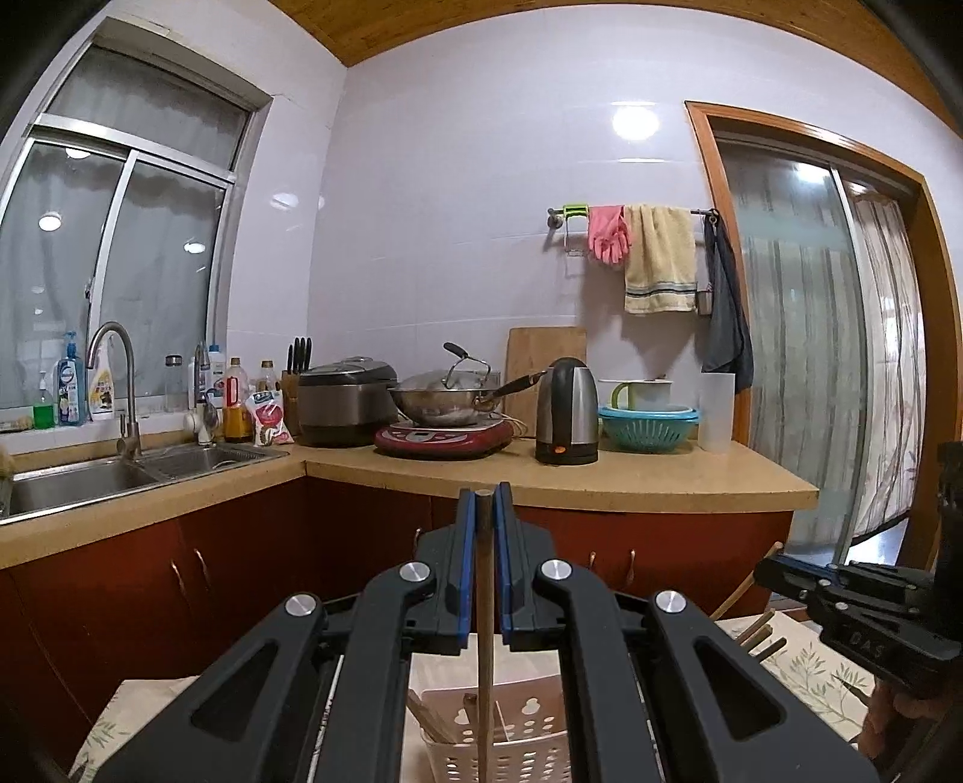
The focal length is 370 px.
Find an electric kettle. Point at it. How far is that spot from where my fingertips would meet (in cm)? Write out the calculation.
Where the fingertips would meet: pixel (483, 501), depth ≈ 13.1 cm
Electric kettle: pixel (566, 425), depth ≈ 77.4 cm
Ahead = object depth − fingertip depth = 77.4 − 13.1 = 64.3 cm
Right of the fingertips ≈ 17.6 cm
Down from the fingertips ≈ 0.8 cm
Straight-line distance = √(ahead² + right² + down²) = √(64.3² + 17.6² + 0.8²) = 66.7 cm
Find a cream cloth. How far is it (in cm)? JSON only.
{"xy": [660, 262], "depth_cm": 94.6}
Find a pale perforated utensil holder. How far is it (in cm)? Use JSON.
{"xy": [529, 708], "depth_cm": 24.3}
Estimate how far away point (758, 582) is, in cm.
15.0
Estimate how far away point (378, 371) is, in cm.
105.9
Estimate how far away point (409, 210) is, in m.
1.319
